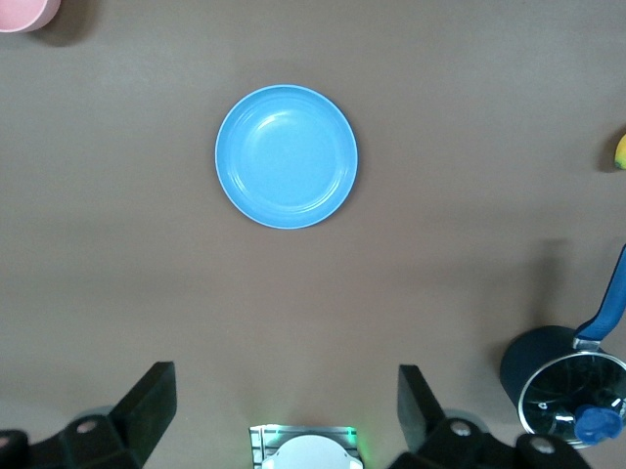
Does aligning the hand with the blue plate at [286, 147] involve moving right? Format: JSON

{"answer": false}

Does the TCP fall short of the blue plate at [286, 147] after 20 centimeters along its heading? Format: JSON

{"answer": true}

